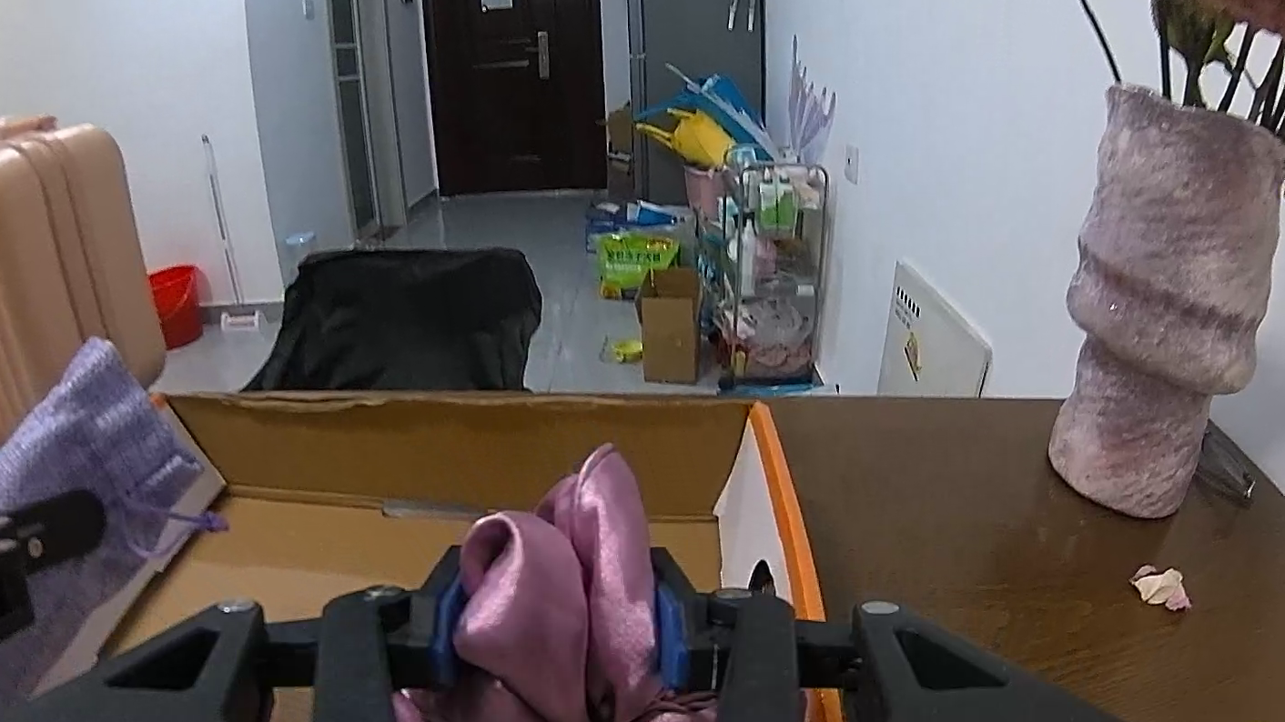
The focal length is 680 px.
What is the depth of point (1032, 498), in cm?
33.1
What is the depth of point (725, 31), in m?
2.42
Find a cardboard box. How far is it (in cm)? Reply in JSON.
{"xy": [665, 315], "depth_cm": 199.6}
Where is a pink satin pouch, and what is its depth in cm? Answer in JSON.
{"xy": [554, 631], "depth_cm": 10.8}
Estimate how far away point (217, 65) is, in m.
2.20
